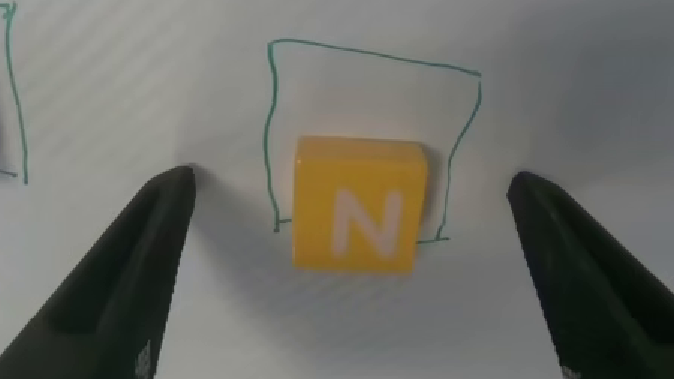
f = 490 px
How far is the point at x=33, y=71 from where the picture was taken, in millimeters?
The camera is 112 millimeters from the point at x=33, y=71.

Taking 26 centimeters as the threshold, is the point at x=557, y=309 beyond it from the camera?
no

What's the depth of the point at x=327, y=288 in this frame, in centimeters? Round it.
The point at x=327, y=288 sits about 14 centimeters away.

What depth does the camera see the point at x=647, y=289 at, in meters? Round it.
It's 0.09 meters away.

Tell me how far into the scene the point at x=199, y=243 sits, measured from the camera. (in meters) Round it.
The camera is 0.13 meters from the point at x=199, y=243.

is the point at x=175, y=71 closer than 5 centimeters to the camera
no

